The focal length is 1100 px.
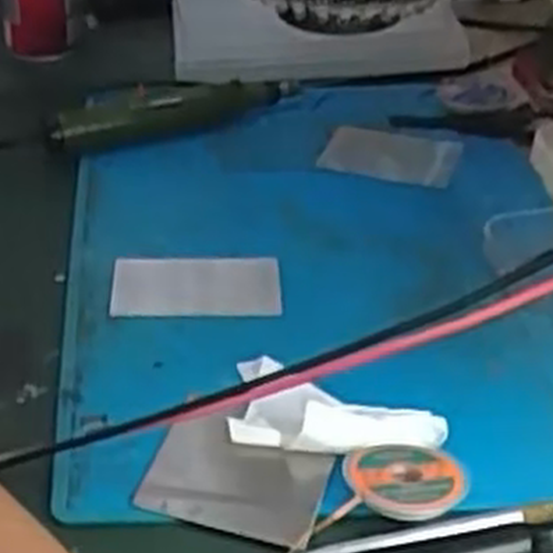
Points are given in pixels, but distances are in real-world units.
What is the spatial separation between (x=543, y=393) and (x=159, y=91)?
0.333 metres

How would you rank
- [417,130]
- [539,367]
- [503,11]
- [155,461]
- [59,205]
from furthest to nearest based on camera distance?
[503,11]
[417,130]
[59,205]
[539,367]
[155,461]

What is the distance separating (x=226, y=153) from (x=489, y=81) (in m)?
0.188

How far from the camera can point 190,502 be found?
419 millimetres

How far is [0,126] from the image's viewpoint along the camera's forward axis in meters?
0.668

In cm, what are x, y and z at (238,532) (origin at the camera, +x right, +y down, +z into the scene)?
(-1.4, 9.6, 41.3)

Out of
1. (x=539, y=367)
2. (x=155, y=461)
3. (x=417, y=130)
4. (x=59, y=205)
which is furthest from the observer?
(x=417, y=130)

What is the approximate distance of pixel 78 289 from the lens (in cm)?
53.7

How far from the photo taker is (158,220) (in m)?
0.591

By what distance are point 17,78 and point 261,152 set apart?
18.7 centimetres

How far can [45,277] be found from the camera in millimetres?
539

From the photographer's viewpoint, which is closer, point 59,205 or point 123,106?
point 59,205

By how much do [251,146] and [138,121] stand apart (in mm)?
70

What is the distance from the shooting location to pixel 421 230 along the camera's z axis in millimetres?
589

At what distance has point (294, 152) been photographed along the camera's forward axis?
659mm

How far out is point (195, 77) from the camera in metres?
0.716

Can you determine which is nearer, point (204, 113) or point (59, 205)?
point (59, 205)

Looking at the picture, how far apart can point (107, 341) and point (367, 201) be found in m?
0.183

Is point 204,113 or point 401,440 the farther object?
point 204,113

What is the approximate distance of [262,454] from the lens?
0.448 meters

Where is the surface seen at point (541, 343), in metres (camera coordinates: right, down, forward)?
(0.118, 0.030, 0.506)

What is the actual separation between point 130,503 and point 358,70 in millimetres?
399

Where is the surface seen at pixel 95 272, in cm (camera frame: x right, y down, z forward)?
(-9.1, -0.2, 54.9)
